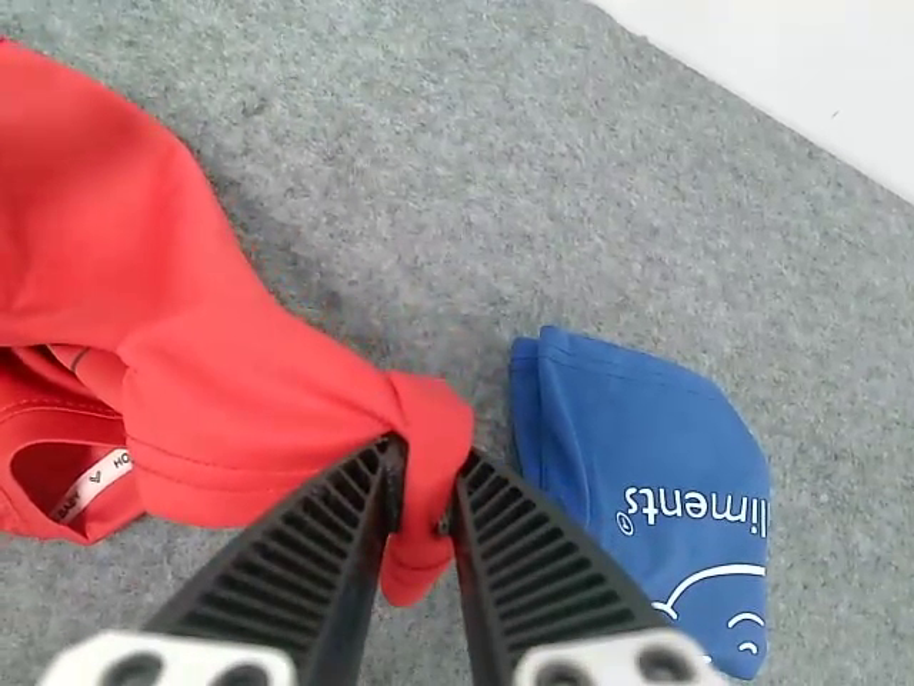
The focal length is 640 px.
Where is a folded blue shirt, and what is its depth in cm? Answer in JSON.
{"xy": [650, 458], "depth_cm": 34.4}
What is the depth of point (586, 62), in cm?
44.2
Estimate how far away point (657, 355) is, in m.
0.401
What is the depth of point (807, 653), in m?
0.385
